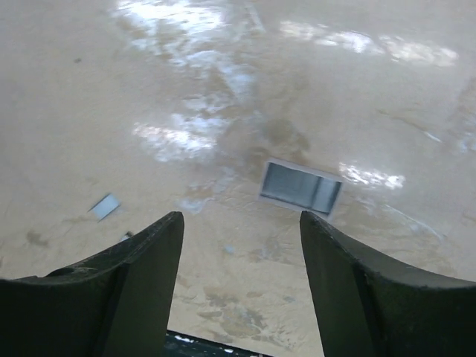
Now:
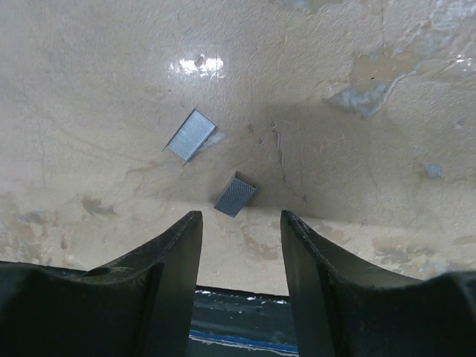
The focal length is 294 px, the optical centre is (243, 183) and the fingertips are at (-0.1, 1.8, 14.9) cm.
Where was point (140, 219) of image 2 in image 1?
[64, 252]
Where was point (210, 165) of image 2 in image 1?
[115, 225]
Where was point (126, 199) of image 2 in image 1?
[57, 237]
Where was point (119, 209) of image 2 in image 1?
[51, 243]
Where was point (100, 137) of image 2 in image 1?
[53, 197]
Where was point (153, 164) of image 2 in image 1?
[80, 218]
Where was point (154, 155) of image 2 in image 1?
[82, 213]
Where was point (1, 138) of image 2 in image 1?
out of view
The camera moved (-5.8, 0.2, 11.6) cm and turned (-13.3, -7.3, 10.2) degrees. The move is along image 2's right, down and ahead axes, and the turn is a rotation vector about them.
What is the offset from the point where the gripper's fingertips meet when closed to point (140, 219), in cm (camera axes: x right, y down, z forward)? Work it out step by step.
Same point in image 1: (64, 252)
Lens distortion: small, but the point shifts too little to triangulate reliably
Depth by eye ≈ 18.1 cm
Right of the camera = (x - centre x) · depth / focal length = (140 - 243) · 18.1 / 294 = -6.3 cm
Down from the camera = (y - centre y) · depth / focal length = (219 - 183) · 18.1 / 294 = 2.2 cm
From the fingertips = (right, down, depth) - fingertips = (-6.3, 2.2, 18.1) - (-0.1, 1.8, 14.9) = (-6.2, 0.4, 3.2) cm
If I closed now, would that point be between the fingertips? no
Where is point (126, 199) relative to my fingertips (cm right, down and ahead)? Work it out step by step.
Same point in image 1: (57, 237)
Lens distortion: small, but the point shifts too little to triangulate reliably
Depth by eye ≈ 17.3 cm
Right of the camera = (x - centre x) · depth / focal length = (126 - 243) · 17.3 / 294 = -6.9 cm
Down from the camera = (y - centre y) · depth / focal length = (199 - 183) · 17.3 / 294 = 0.9 cm
From the fingertips = (right, down, depth) - fingertips = (-6.9, 0.9, 17.3) - (-0.1, 1.8, 14.9) = (-6.8, -0.9, 2.4) cm
If I closed now, would that point be between the fingertips? no
